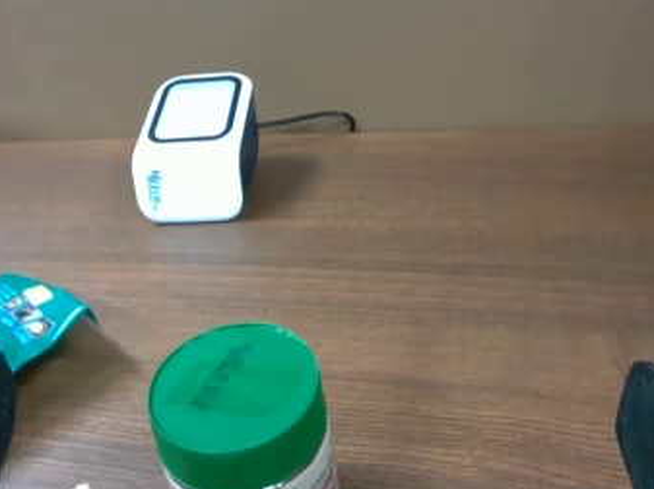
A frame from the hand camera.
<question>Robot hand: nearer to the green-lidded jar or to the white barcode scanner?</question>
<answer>The green-lidded jar.</answer>
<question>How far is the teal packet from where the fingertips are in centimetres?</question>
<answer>About 33.4 cm.</answer>
